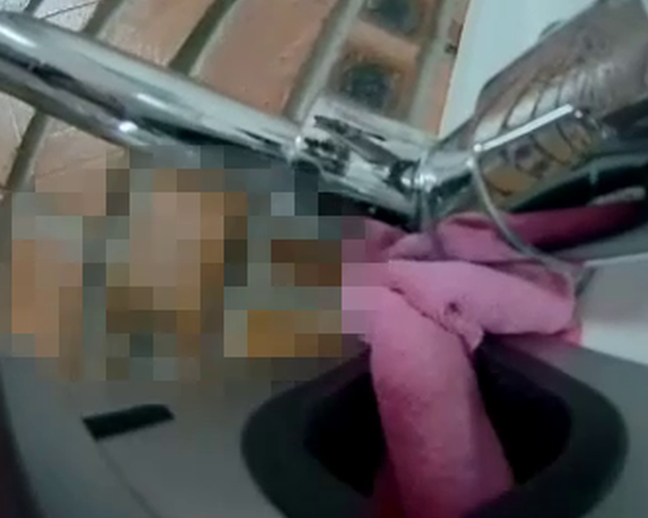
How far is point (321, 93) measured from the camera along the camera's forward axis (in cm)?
14.2

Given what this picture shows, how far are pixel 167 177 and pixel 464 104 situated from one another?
159 millimetres

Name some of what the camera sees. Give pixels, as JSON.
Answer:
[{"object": "cloth", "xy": [464, 283]}, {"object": "faucet", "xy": [582, 116]}]

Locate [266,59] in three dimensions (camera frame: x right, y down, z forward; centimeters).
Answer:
(-3.7, -9.8, 13.8)

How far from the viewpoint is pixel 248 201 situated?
0.504 ft

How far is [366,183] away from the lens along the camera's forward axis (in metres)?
0.087

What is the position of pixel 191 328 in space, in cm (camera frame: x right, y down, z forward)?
(-6.0, 3.2, 14.3)

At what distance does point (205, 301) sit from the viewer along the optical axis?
5.62 inches

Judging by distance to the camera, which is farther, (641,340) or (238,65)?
(238,65)

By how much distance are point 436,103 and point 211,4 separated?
14.3 cm

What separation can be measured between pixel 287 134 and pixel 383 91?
0.342ft

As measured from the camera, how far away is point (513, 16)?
12.1cm

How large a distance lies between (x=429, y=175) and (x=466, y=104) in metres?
0.104

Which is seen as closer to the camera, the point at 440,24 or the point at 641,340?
the point at 641,340

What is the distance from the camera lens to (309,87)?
0.141 metres

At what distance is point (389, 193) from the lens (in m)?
0.085

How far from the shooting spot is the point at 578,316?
3.22 inches
